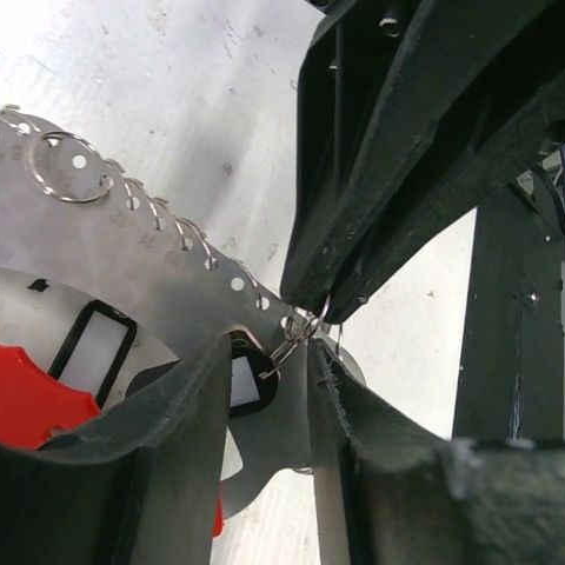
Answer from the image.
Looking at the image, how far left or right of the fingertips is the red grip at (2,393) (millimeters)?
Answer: left 78 millimetres
